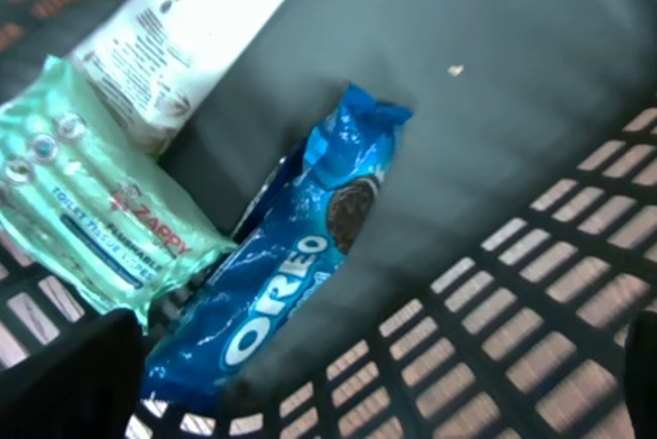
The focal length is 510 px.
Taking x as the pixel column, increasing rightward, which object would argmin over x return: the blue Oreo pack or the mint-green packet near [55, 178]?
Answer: the mint-green packet
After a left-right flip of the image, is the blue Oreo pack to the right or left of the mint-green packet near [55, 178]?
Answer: left
